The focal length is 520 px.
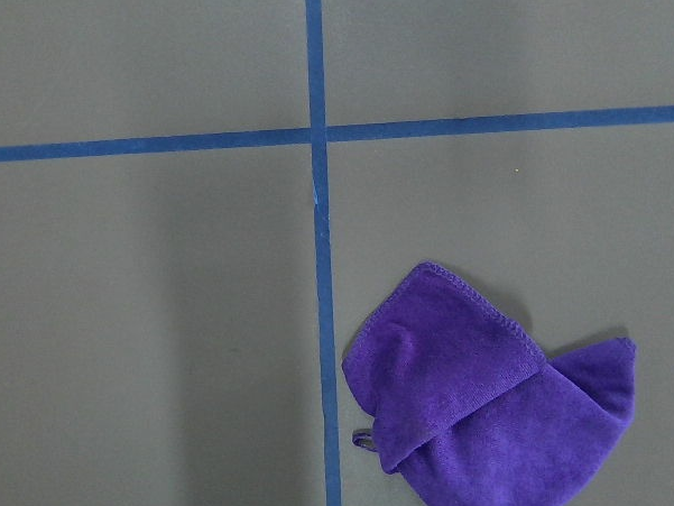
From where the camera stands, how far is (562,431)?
0.319 meters

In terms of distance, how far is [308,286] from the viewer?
0.340 m

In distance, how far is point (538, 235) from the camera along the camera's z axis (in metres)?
0.327

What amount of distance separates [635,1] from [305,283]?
0.265 m

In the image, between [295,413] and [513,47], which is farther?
[295,413]

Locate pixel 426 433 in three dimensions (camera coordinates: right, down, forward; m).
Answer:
(0.052, 0.104, 0.300)

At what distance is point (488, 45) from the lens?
32.0cm

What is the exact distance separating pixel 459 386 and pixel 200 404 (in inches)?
6.78

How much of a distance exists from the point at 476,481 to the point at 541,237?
156 millimetres

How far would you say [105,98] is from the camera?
13.42 inches

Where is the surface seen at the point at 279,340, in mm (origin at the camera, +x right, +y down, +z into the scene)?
(-38, 58, 344)

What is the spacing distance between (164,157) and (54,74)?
0.093 metres

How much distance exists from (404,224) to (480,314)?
0.073 m

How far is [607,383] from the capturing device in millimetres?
324

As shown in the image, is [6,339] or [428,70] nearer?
[428,70]

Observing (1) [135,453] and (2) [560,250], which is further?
(1) [135,453]

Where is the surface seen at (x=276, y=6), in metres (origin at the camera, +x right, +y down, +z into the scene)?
(-0.039, -0.157, 0.328)

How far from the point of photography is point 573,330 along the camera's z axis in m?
0.331

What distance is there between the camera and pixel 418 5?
1.053ft

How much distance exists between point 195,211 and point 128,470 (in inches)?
7.34

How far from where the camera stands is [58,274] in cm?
35.3
